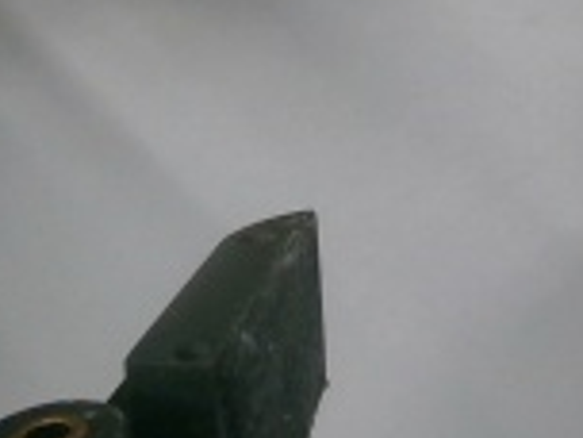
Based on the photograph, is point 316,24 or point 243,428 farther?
point 316,24

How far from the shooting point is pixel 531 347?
0.19 m

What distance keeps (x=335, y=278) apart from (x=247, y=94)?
0.07m

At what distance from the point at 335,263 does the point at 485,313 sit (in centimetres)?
4.2

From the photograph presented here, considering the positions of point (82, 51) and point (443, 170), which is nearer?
point (443, 170)

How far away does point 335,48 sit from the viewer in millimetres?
260

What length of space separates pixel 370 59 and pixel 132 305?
0.10m

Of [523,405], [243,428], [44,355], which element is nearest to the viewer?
[243,428]

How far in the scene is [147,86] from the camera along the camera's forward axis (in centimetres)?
27.5

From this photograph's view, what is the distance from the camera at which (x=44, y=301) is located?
0.24 metres

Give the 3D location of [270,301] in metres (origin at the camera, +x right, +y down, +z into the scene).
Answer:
(-0.002, 0.008, 0.085)

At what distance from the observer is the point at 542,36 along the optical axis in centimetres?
23.6

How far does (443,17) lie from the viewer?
9.97 inches

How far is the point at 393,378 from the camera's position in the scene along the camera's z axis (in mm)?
194

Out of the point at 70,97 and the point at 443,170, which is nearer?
the point at 443,170

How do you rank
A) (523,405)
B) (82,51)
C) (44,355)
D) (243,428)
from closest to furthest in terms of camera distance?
(243,428), (523,405), (44,355), (82,51)

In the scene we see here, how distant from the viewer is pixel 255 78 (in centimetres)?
26.3

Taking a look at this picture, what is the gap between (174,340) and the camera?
76 millimetres

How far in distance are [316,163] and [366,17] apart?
57 mm

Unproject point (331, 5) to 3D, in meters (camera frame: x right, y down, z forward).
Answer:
(0.014, -0.068, 0.271)

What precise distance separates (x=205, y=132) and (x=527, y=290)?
4.34 inches

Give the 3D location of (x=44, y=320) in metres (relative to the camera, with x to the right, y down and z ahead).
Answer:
(-0.062, 0.027, 0.236)

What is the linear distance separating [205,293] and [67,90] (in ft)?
0.70
